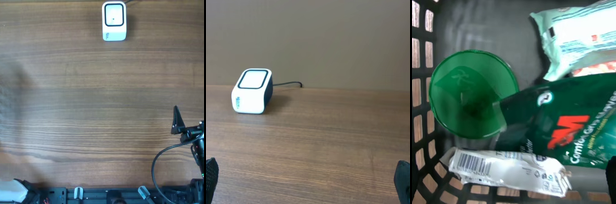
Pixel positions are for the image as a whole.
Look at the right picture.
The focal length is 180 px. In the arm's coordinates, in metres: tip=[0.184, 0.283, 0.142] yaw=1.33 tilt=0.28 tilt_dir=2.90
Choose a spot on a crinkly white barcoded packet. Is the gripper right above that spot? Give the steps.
Crinkly white barcoded packet: pixel (508, 169)
Where the gripper would land: (512, 130)
Offset right in the image ≈ -0.004 m
Offset up in the image ≈ -0.039 m
Image right, in the arm's axes = (cos(yaw), sin(yaw)) = (cos(1.33), sin(1.33)) = (0.238, 0.971)
Image up, in the arm's axes = (-sin(yaw), cos(yaw)) = (-0.971, 0.238)
Move = offset right · image right + offset up · image up = -0.004 · (0.238, 0.971) + (-0.039) · (-0.971, 0.238) = (0.037, -0.013) m
Goal = tip + move = (0.184, 0.283) + (0.037, -0.013) = (0.221, 0.270) m
Length of the move = √(0.037² + (-0.013)²) = 0.039 m
Lined up (within 0.02 m)? 0.039 ≥ 0.02, so no
